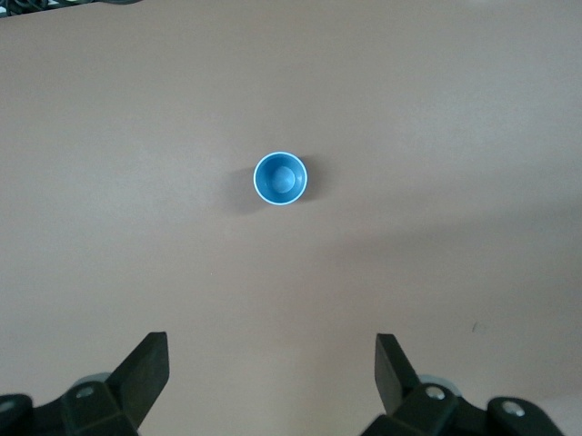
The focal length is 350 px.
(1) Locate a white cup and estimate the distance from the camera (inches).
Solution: not visible
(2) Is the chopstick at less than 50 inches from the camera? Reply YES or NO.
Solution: no chopstick visible
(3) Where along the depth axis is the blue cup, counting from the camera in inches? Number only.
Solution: 23.2
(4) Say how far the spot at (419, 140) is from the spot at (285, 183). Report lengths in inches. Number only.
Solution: 9.8
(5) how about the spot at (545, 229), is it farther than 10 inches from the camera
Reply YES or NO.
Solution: YES
